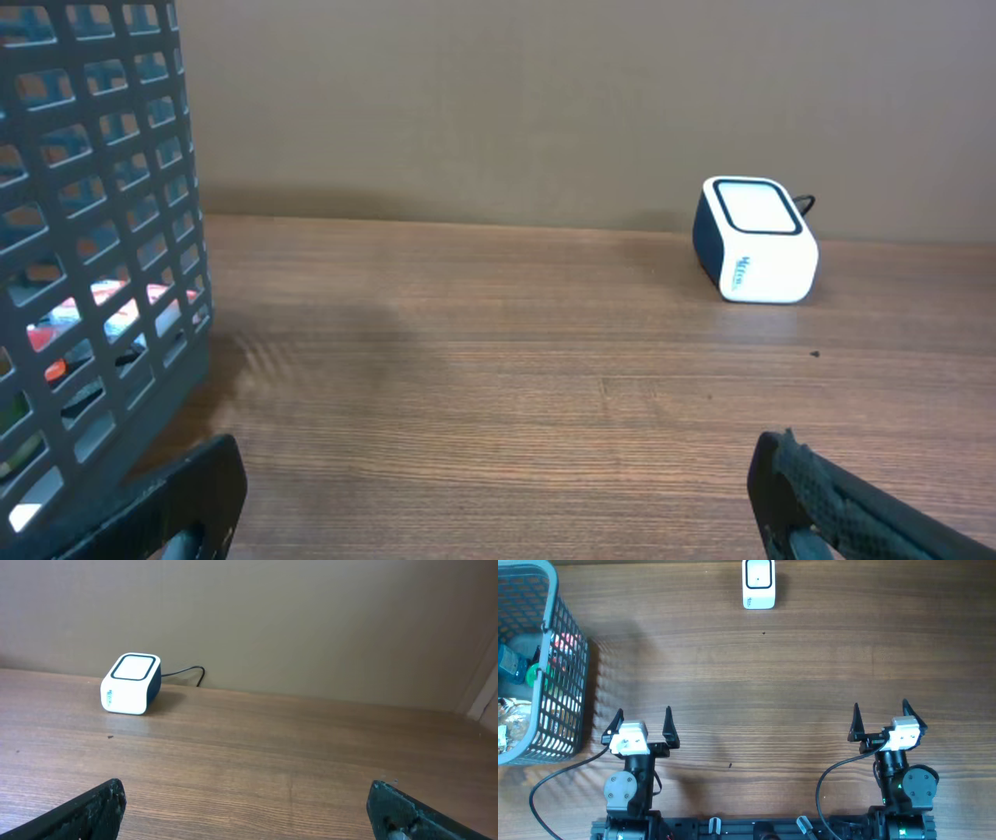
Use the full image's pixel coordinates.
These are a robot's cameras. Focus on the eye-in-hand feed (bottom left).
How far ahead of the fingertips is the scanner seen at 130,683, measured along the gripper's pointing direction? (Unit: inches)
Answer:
14.6 inches.
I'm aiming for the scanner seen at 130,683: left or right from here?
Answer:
Left!
